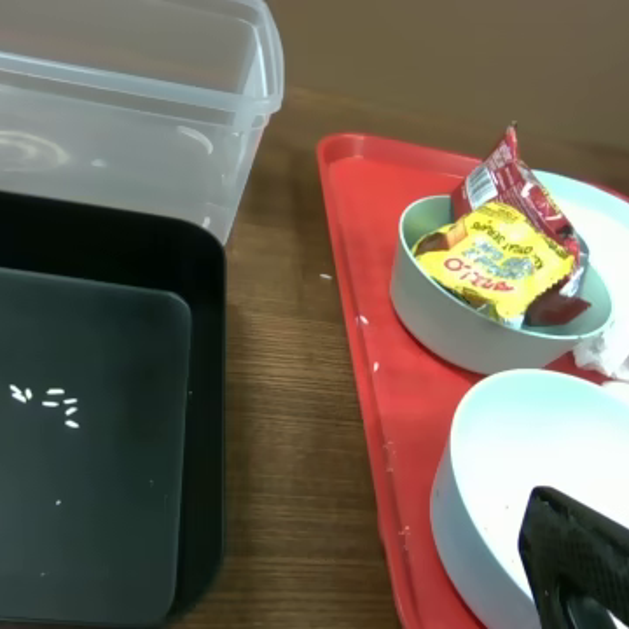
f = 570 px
[INFO] the shiny yellow snack wrapper seen at (490, 255) L-R distance from jaws (cm; use signs: + is right): 11.8
[INFO] end effector lateral offset to the red snack wrapper seen at (502, 180) (cm; count right as positive): 13.7
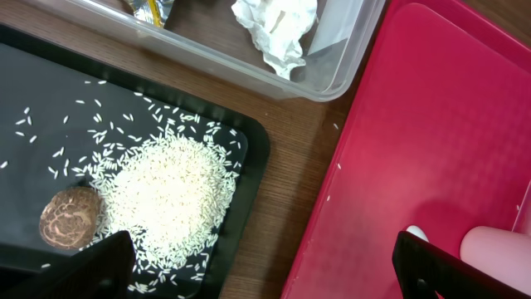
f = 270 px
[INFO] the black tray seen at (26, 252) L-R distance from jaws (cm; count right as positive): -19.0
[INFO] end effector lateral offset to the red tray seen at (432, 156) (cm; use signs: + is right): 19.0
